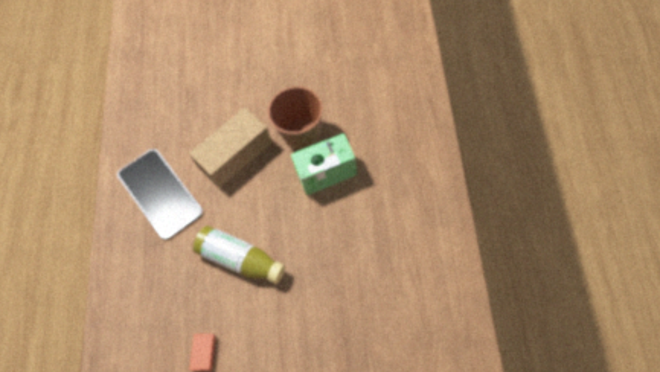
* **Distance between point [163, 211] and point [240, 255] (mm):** 168 millimeters
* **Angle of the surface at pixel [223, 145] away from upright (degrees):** 90 deg
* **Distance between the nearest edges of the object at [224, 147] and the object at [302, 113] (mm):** 12 millimeters
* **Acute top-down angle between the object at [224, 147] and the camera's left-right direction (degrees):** 44 deg
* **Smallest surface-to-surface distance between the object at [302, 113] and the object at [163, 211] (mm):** 171 millimeters
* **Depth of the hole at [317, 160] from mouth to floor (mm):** 21 millimeters
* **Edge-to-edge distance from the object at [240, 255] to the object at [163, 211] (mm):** 35 millimeters
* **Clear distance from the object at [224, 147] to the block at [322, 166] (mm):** 70 millimeters
